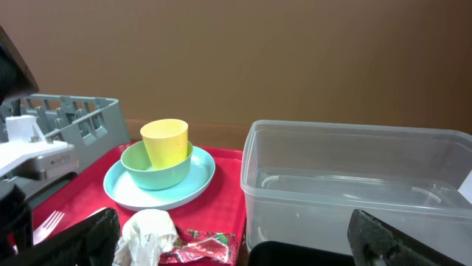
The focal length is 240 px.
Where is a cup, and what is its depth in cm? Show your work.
Location: (164, 133)
Edge pixels: (161, 120), (176, 164)
Size in pixels = √((176 - 161)² + (164 - 120)²) = 46 px
Real size ≈ 8.0 cm
Distance from the camera = focal length × real size / size in pixels = 240 × 8.0 / 46 = 41.7 cm
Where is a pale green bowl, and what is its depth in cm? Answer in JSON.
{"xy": [153, 179], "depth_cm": 36.2}
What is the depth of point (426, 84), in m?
0.513
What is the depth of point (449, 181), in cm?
36.3
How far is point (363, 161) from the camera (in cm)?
38.7
